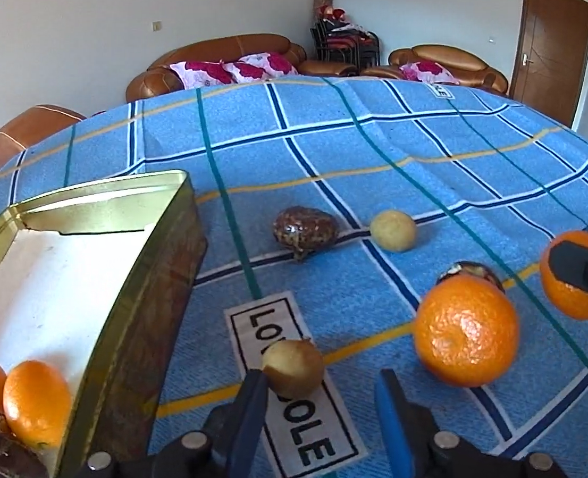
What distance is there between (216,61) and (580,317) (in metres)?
2.90

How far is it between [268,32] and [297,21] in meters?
0.54

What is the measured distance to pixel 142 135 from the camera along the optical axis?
0.980 feet

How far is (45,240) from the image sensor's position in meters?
0.22

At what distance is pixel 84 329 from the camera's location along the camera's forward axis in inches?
6.05

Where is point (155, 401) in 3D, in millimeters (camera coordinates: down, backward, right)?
(69, -122, -64)

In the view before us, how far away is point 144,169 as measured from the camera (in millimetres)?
273

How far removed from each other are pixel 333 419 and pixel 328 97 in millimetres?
326

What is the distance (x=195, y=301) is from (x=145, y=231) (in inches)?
3.18

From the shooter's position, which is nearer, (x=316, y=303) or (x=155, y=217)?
(x=316, y=303)

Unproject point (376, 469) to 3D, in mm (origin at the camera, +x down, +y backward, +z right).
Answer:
(86, -97, 30)

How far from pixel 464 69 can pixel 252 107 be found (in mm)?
3516

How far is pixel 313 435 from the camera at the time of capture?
0.362 ft

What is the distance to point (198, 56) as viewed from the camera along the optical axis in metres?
2.33

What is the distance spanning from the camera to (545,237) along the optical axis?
0.668 feet

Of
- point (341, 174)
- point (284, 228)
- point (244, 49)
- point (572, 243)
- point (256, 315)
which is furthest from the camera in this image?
point (244, 49)

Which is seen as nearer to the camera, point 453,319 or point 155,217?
point 453,319

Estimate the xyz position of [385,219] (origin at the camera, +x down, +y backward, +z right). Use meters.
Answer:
(-0.013, -0.191, 0.055)

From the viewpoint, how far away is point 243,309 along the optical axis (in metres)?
0.17

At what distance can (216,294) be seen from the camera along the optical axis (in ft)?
0.58

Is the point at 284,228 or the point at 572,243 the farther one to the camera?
the point at 284,228

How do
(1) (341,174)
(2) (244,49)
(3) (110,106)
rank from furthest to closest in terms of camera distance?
(2) (244,49), (3) (110,106), (1) (341,174)
